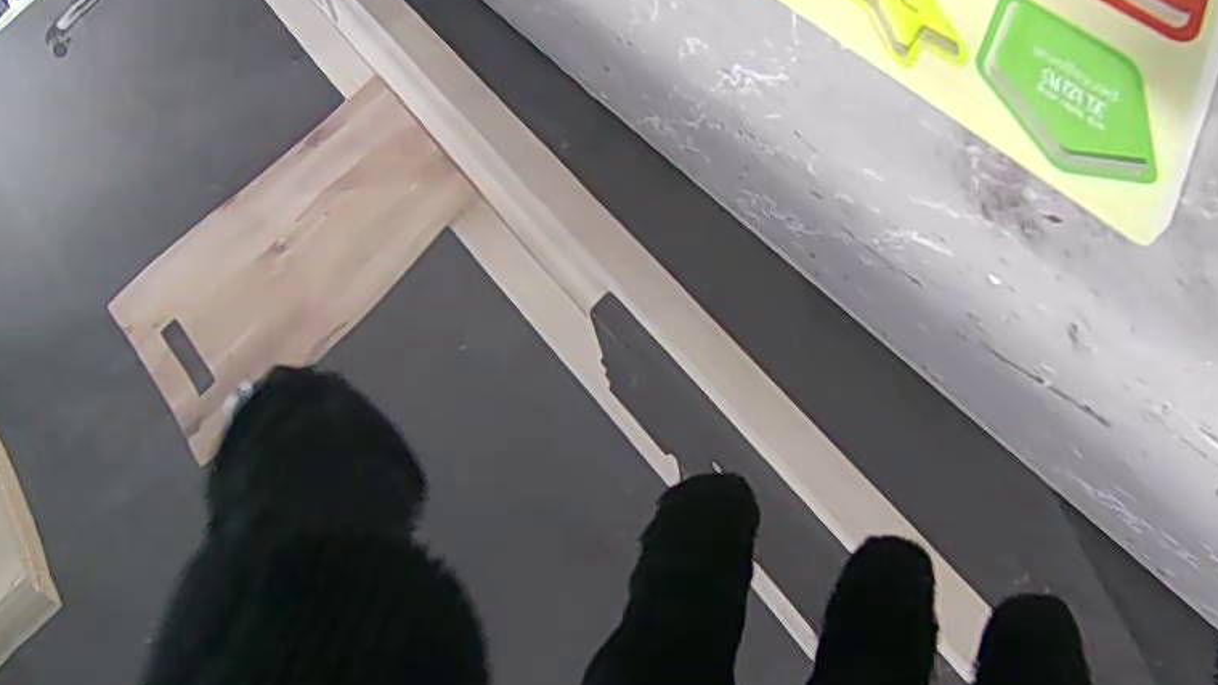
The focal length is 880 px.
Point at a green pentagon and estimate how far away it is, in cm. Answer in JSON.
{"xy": [1069, 87], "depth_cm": 18.1}
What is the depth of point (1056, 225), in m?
0.23
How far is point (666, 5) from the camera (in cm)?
31.6
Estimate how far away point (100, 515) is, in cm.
58.6
